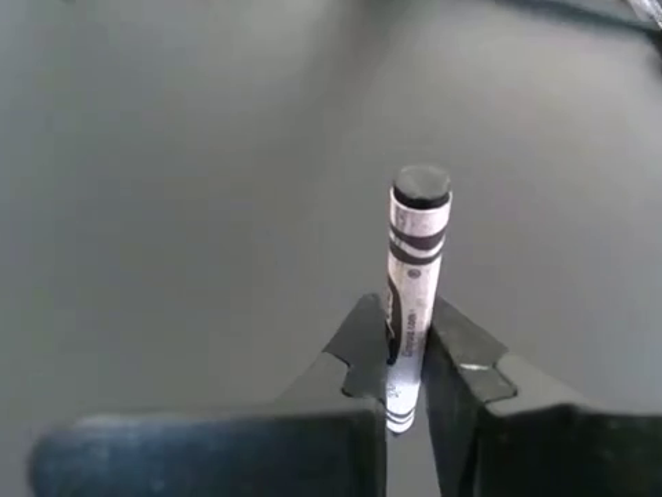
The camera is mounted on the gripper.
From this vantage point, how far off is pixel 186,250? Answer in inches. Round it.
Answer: I'd say 10 in.
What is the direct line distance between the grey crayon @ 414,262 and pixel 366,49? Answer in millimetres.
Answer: Somewhere around 365 mm.
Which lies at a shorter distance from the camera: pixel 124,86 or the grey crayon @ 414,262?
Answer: The grey crayon @ 414,262, I think.
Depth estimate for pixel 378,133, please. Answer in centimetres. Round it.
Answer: The depth is 34 cm.
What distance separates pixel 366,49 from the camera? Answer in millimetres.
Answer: I'd estimate 397 mm.
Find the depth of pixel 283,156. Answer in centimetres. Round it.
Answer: 31 cm from the camera.
